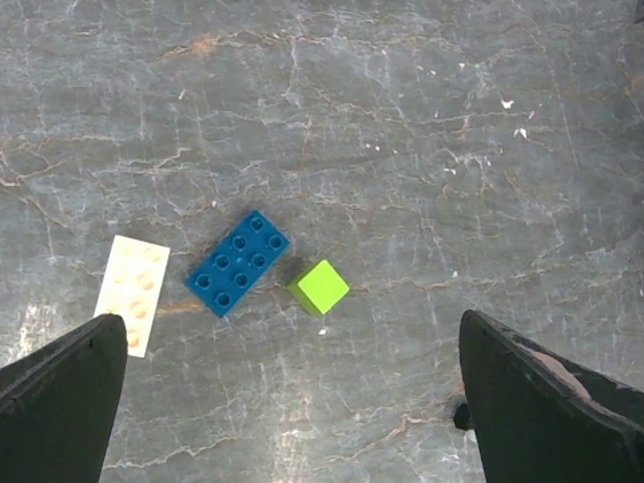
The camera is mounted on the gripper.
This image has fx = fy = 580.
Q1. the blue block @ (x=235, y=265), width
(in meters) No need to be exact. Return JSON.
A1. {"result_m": 0.03}

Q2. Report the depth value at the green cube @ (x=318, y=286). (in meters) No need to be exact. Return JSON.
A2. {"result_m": 0.35}

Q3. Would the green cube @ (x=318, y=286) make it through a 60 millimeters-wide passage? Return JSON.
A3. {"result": true}

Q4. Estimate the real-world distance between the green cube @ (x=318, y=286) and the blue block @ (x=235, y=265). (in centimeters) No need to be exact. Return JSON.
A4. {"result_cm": 5}

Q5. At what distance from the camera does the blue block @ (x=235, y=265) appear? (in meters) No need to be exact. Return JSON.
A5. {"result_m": 0.35}

